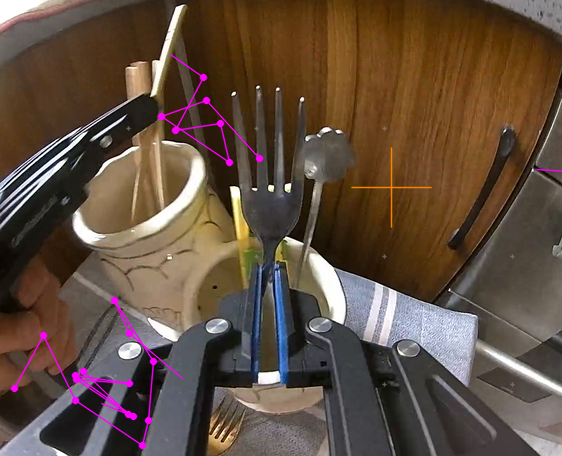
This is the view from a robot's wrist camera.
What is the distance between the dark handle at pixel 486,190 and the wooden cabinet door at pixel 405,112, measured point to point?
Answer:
Just about 10.4 centimeters.
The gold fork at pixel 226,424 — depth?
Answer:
Estimated at 18.1 centimeters.
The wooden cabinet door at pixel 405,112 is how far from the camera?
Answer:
Depth: 22.4 centimeters.
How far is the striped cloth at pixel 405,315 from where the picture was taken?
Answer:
23.4 centimeters from the camera.
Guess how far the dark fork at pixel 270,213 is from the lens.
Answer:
Maybe 13.4 centimeters.
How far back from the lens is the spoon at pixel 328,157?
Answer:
Somewhere near 12.5 centimeters.
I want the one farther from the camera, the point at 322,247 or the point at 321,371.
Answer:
The point at 322,247 sits farther back.
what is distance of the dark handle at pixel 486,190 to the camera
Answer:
The depth is 19.6 centimeters.
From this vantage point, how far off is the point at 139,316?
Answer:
I'd estimate 24.2 centimeters.
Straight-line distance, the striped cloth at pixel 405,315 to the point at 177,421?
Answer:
I get 23.7 centimeters.
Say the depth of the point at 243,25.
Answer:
I'd estimate 26.0 centimeters.
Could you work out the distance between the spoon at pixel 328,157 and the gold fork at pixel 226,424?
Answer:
My estimate is 21.0 centimeters.
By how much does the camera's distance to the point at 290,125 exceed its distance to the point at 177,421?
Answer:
The gap is 28.4 centimeters.
